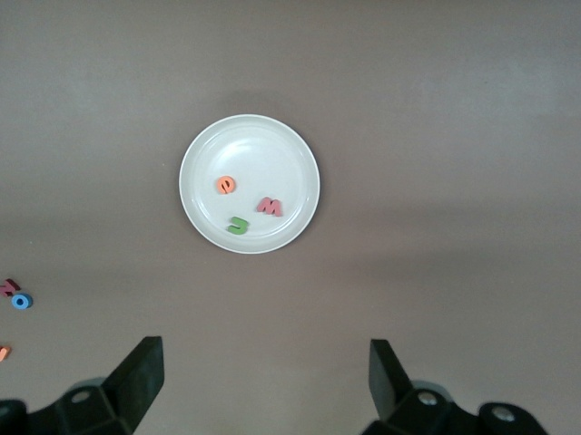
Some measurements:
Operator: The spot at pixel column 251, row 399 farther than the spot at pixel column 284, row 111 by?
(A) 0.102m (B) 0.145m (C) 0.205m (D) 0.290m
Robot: (A)
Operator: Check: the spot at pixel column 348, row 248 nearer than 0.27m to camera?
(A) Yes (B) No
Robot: (B)
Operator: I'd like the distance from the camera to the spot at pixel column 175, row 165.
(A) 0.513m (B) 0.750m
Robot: (A)
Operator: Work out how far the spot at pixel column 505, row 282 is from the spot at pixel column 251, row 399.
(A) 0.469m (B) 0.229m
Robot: (A)
